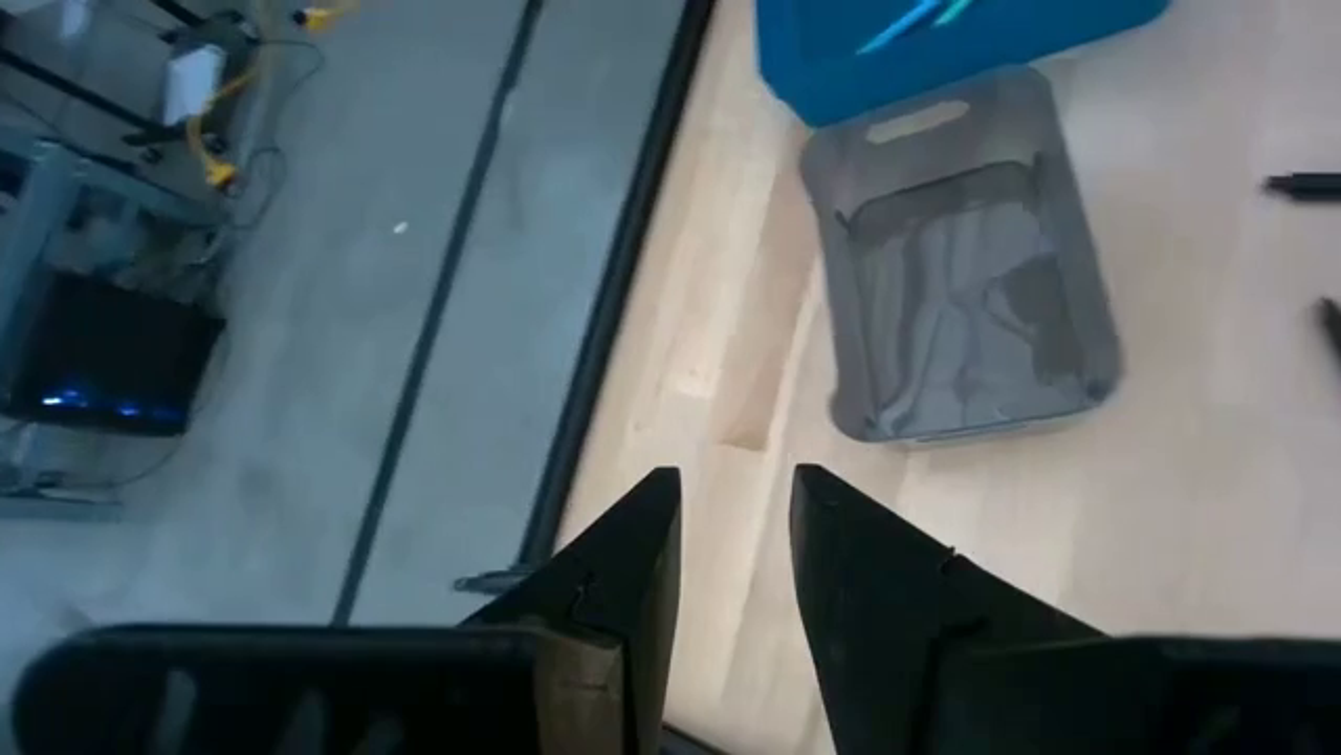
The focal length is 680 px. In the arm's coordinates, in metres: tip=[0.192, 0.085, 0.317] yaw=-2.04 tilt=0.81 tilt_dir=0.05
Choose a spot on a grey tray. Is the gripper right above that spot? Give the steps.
Grey tray: pixel (975, 336)
Where the gripper would land: (964, 584)
Gap right in the picture ≈ 0.026 m
Gap up in the picture ≈ 0.147 m
Picture right, in the arm's axes = (cos(yaw), sin(yaw)) = (cos(-2.04), sin(-2.04)) = (-0.452, -0.892)
Picture up, in the arm's axes = (-sin(yaw), cos(yaw)) = (0.892, -0.452)
Move = gap right × picture right + gap up × picture up = 0.026 × (-0.452, -0.892) + 0.147 × (0.892, -0.452) = (0.119, -0.090) m
Target = tip + move = (0.192, 0.085) + (0.119, -0.090) = (0.311, -0.005) m
Distance to move = √(0.119² + (-0.090)²) = 0.149 m
Lined up (within 0.02 m)? 0.149 ≥ 0.02, so no
